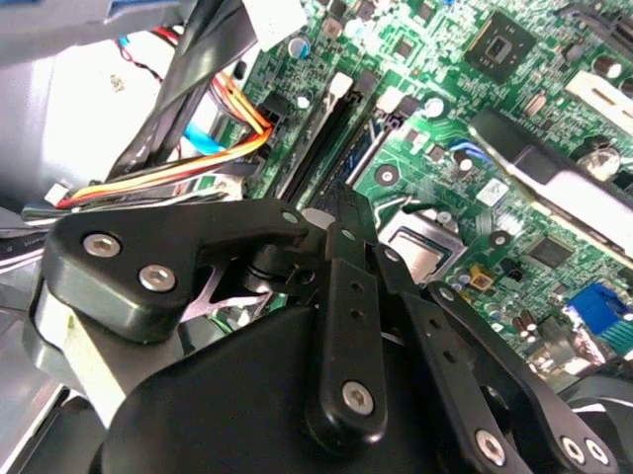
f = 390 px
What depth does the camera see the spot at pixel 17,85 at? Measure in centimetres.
About 19.5 centimetres
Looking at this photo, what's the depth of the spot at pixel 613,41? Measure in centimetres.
About 15.2 centimetres
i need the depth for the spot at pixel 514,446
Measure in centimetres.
About 9.0 centimetres
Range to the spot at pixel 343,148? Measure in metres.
About 0.184 metres
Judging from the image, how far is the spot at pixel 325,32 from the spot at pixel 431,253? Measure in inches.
About 4.8 inches
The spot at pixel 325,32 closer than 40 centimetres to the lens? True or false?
True
